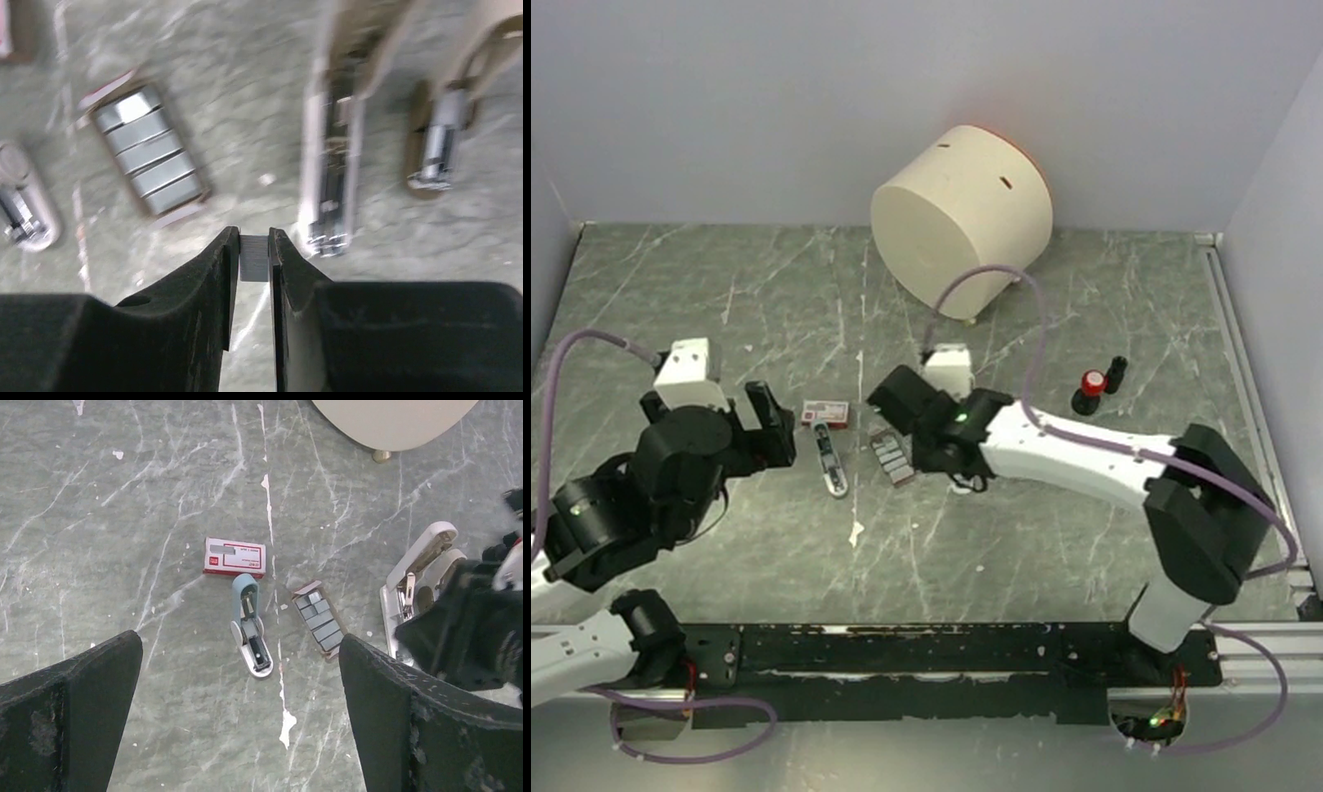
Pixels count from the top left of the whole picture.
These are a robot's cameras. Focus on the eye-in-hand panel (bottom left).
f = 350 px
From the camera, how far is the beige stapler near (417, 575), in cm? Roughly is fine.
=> 42 cm.
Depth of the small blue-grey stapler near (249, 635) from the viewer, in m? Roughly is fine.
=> It's roughly 0.37 m from the lens.
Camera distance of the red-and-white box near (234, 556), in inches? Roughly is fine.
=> That's 15 in.
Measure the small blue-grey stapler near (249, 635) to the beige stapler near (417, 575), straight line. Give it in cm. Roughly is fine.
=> Around 21 cm, point to point.
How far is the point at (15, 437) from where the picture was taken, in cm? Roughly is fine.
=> It's 37 cm away.
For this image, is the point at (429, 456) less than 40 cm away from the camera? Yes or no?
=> no
